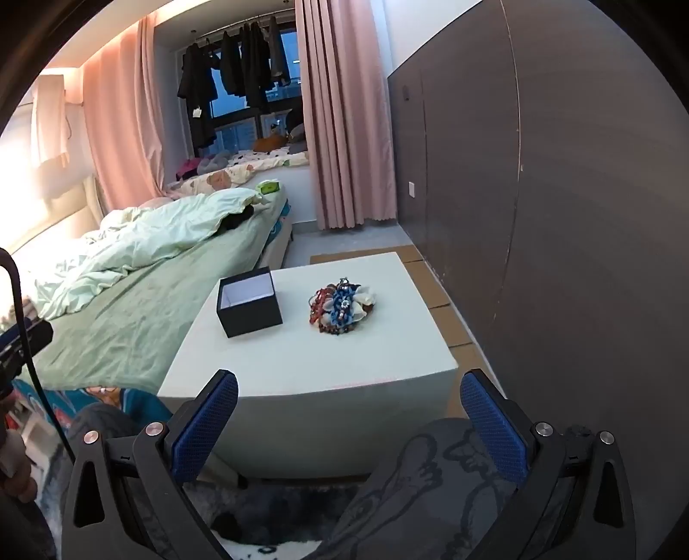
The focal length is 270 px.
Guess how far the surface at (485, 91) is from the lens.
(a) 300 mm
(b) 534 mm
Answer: b
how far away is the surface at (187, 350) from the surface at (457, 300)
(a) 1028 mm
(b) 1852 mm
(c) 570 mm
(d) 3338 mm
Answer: a
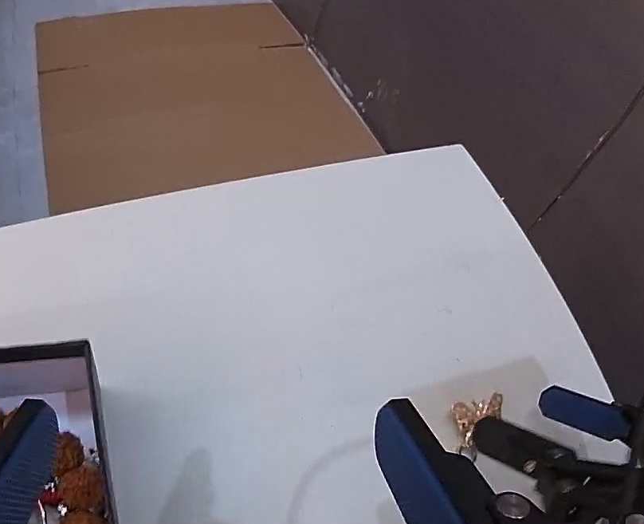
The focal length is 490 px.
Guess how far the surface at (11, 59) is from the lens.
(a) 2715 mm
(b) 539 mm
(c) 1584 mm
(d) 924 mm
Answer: d
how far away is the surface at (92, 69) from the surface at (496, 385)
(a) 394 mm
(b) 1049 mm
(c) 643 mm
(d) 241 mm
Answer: b
